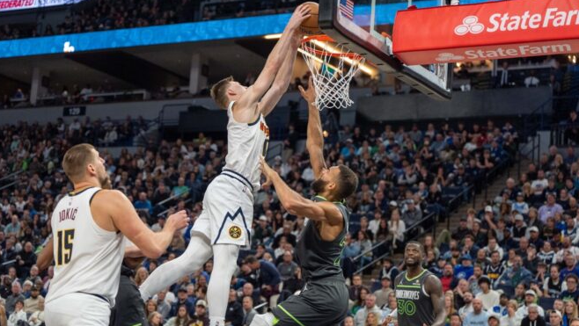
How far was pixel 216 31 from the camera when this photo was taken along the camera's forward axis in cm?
2872

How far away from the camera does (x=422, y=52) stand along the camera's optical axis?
31.7ft

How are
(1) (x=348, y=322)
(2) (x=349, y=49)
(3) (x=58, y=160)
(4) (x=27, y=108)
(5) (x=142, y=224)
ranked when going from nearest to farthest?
(5) (x=142, y=224) < (2) (x=349, y=49) < (1) (x=348, y=322) < (3) (x=58, y=160) < (4) (x=27, y=108)

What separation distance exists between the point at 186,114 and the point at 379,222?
45.1 feet

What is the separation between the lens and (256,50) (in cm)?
3082

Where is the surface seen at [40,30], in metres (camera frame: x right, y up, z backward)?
(-10.27, 5.49, -34.30)

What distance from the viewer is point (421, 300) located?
929 cm

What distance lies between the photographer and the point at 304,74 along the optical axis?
1207 inches

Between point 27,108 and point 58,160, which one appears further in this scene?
point 27,108

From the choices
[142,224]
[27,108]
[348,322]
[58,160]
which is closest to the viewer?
[142,224]

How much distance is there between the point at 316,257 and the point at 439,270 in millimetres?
8542

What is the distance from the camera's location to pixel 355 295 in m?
14.8

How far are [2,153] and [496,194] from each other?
64.1ft

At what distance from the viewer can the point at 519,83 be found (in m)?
25.3

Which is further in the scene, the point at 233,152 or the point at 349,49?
the point at 349,49

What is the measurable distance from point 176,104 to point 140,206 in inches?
382

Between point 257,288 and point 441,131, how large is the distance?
28.1 ft

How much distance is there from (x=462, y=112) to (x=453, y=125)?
1.72ft

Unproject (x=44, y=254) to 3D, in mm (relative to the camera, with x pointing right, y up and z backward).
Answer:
(-1727, -645, -5855)

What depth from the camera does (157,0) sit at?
104ft

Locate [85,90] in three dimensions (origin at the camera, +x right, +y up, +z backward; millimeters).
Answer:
(-8498, 3010, -34656)

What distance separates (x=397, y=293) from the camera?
9.52m

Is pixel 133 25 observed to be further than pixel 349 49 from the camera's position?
Yes
